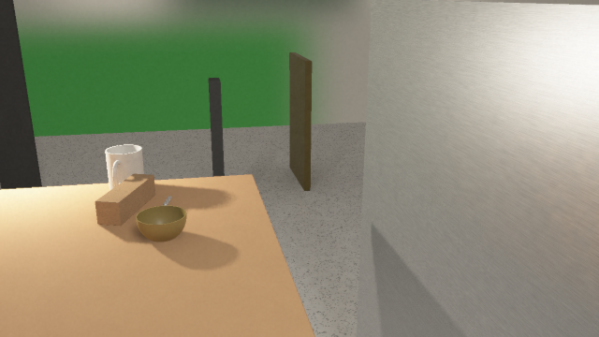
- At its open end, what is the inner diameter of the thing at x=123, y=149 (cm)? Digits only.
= 7.7
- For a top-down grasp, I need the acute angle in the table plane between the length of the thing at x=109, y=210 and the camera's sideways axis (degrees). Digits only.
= 82
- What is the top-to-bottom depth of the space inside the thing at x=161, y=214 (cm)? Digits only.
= 3.6
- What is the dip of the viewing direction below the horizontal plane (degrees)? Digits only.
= 18
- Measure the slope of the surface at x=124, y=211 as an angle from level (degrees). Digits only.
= 90
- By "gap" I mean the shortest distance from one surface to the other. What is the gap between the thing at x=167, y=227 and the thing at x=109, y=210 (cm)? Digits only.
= 5.8
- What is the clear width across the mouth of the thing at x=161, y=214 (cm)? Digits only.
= 9.1
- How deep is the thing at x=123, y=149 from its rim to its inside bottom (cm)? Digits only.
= 9.4
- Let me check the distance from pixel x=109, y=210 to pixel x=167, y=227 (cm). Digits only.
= 16.2
